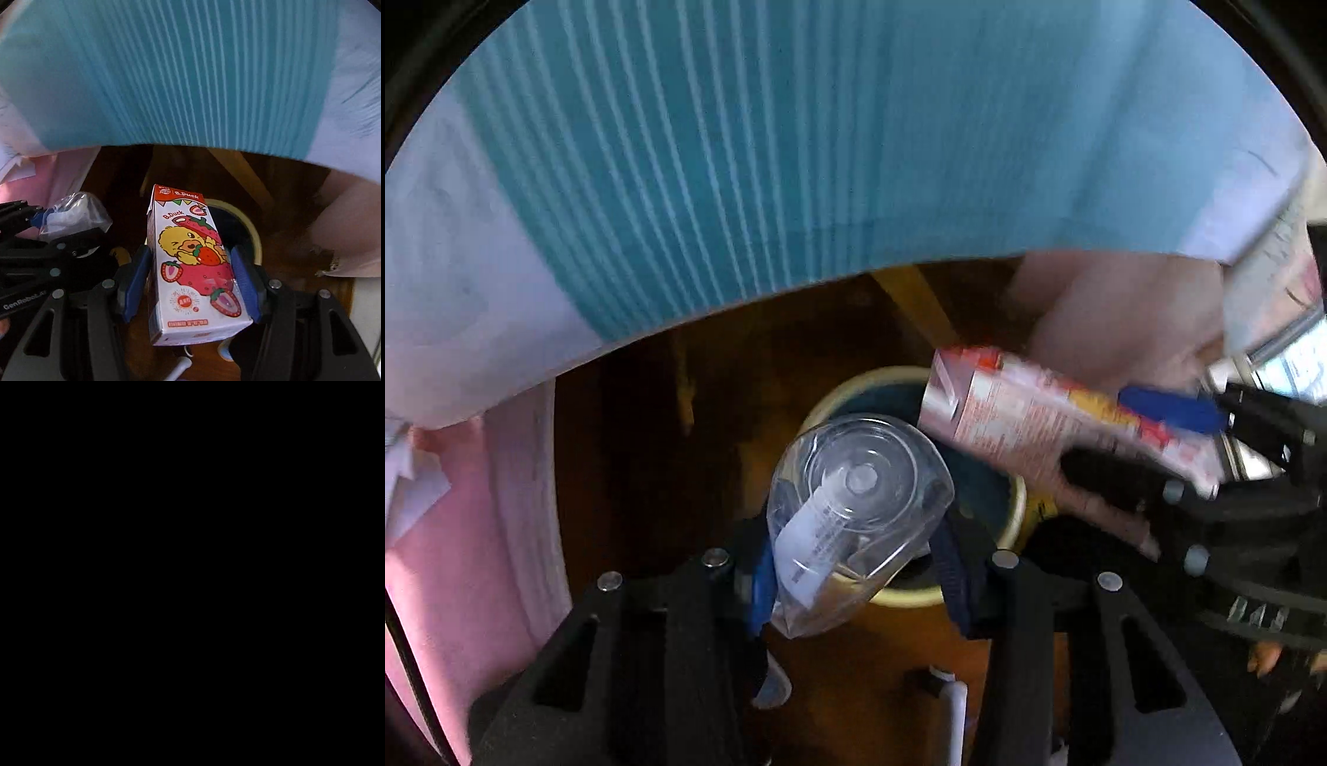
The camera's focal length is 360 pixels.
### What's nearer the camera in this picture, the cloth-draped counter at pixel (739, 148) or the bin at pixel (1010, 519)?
The cloth-draped counter is closer.

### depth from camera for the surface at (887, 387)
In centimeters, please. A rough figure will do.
It's about 38 centimeters away.

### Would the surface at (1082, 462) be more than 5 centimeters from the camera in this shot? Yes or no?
Yes

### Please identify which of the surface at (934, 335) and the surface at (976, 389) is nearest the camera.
The surface at (976, 389) is in front.

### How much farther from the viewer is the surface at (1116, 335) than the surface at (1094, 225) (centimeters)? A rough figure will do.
Approximately 30 centimeters.

